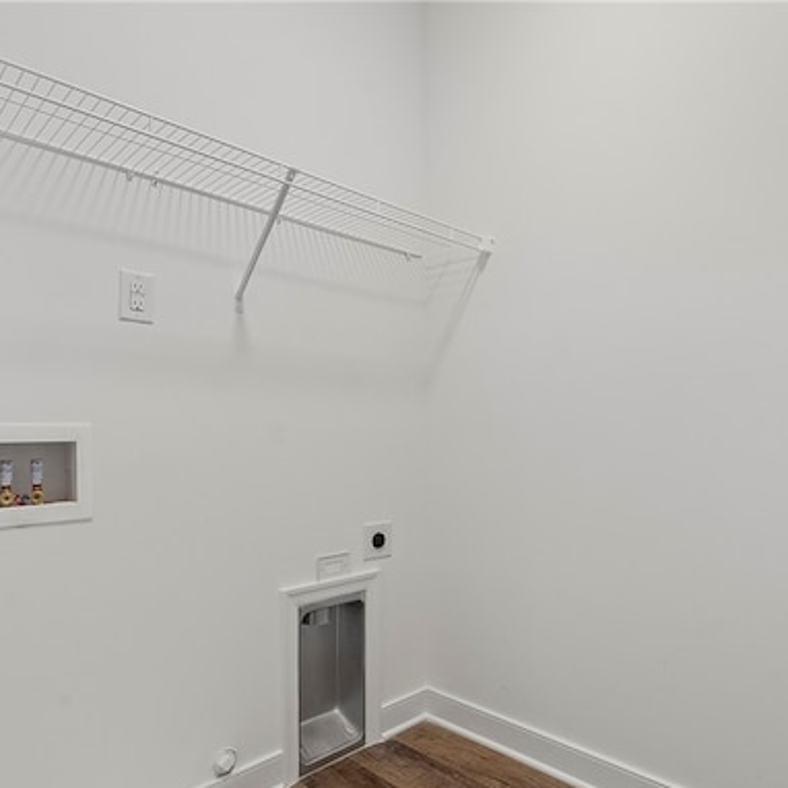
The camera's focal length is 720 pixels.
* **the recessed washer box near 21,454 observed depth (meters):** 1.45
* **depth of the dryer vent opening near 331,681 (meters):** 2.07
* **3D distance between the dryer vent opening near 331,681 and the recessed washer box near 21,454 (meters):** 1.04
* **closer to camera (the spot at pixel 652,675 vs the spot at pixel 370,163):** spot at pixel 652,675
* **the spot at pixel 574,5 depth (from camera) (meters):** 1.83
